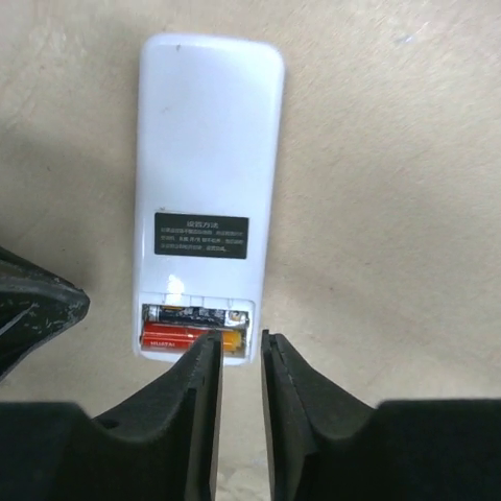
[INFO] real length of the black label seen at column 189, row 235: 36 mm
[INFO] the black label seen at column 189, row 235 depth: 180 mm
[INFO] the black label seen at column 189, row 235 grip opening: 16 mm
